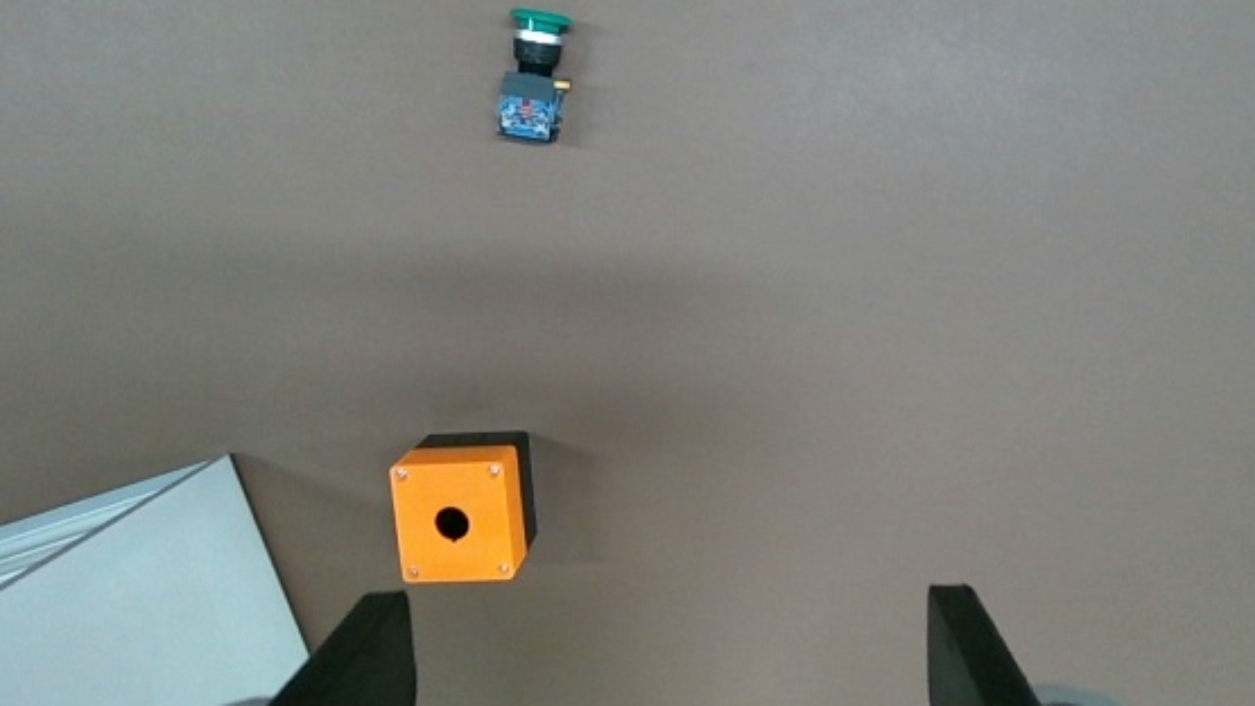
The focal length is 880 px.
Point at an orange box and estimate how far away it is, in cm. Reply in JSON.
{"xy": [464, 517], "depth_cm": 55.6}
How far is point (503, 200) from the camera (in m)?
0.57
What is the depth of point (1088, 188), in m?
0.56
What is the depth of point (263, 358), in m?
0.59
